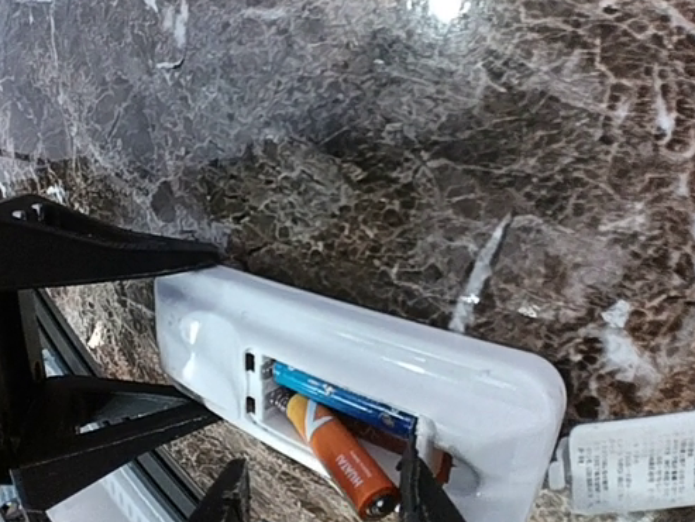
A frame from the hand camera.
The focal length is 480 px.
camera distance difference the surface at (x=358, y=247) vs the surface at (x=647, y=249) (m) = 0.041
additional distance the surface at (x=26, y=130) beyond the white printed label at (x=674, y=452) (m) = 0.178
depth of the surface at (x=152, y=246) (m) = 0.132
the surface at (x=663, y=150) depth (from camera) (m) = 0.076
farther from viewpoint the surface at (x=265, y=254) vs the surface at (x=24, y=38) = surface at (x=24, y=38)
